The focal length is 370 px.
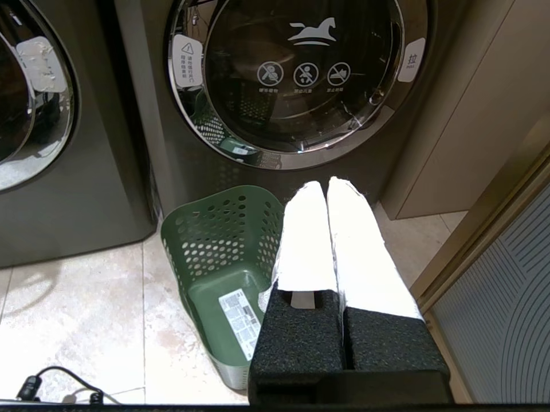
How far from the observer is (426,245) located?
114.5 centimetres

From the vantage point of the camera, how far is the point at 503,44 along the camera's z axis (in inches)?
28.93

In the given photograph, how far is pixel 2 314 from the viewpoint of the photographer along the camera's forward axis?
941 mm

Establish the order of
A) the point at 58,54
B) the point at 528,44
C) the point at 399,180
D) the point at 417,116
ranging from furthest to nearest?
the point at 399,180, the point at 417,116, the point at 528,44, the point at 58,54

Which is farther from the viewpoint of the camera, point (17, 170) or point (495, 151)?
point (495, 151)

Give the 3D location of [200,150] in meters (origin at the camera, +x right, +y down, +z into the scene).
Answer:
(-0.170, -0.126, 0.844)

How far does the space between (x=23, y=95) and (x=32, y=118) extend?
48mm

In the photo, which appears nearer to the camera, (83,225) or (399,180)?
(83,225)

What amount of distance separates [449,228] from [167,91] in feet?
3.149

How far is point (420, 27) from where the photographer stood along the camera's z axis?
70.4cm

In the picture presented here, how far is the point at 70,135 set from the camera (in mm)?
763

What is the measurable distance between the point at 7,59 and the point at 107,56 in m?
0.154

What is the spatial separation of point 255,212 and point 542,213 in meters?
0.597

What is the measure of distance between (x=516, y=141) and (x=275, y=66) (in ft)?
2.354

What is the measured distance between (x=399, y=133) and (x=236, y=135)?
41.9 centimetres

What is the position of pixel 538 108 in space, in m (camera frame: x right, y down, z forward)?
(0.660, -0.246, 0.885)

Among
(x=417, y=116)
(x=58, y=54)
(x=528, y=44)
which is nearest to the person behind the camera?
(x=58, y=54)

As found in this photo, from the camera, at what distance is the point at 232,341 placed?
943 mm

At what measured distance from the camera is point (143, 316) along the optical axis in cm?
96.7

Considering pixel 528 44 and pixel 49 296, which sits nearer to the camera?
pixel 528 44

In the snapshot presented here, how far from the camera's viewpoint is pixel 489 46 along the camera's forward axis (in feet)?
2.407

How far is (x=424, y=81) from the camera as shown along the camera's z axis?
827 mm

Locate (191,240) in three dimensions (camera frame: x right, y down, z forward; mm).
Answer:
(-203, 83, 894)
